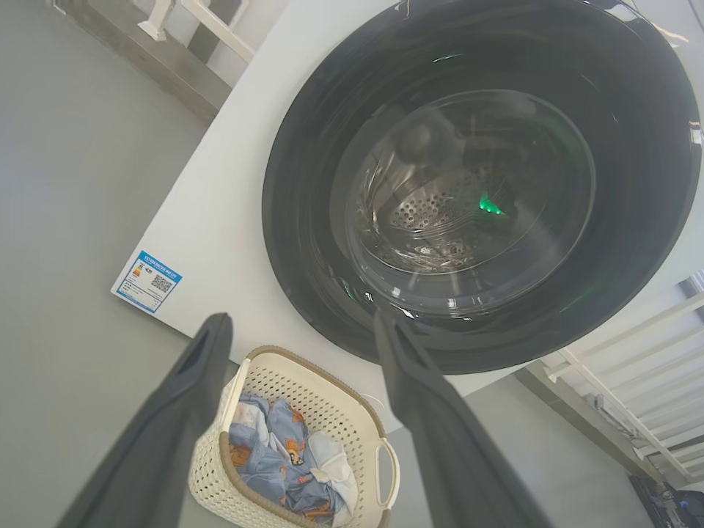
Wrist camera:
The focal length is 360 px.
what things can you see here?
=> a front-loading washing machine, a basket of clothes, white railings, a blue and white sticker and two dark gripper fingers.
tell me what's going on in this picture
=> a gripper is pointed at a laundry basket sitting by a white washer with a big round dark door.
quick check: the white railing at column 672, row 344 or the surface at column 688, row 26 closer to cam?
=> the surface at column 688, row 26
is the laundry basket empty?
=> no, there are some clothes in it.
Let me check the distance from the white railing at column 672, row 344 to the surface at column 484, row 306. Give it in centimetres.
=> 142.2cm
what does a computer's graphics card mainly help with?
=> drawing images on the screen
